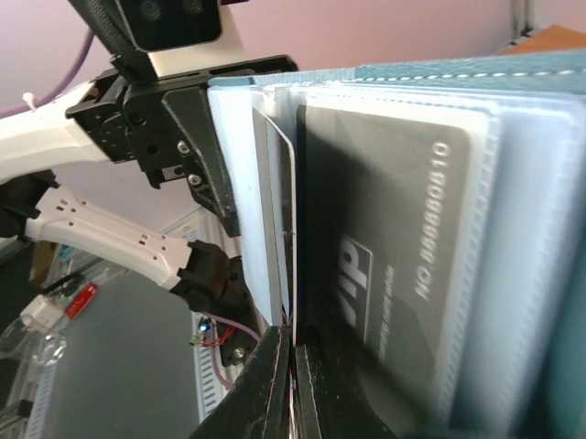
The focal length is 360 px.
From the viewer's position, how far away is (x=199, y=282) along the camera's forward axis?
49.8 cm

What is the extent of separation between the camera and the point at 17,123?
0.321m

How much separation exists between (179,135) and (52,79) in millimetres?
597

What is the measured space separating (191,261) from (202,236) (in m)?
0.281

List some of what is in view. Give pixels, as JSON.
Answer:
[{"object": "grey card", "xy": [385, 256]}]

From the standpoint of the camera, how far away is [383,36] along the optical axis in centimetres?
70.6

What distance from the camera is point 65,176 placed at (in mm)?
720

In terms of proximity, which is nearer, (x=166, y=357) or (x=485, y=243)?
(x=485, y=243)

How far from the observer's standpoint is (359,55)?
2.355 ft

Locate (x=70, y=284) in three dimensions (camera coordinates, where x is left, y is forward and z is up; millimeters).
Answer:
(560, 906, -173)

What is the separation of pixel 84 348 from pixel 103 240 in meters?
0.412

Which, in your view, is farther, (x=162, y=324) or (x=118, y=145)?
(x=162, y=324)

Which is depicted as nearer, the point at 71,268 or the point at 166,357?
the point at 166,357

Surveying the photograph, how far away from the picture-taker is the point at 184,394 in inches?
21.92

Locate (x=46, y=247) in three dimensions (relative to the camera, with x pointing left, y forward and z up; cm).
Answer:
(76.4, 111.5, -9.6)

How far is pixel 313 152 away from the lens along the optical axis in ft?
0.315

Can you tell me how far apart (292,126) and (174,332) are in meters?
0.632

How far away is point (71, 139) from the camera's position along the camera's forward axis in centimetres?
30.8
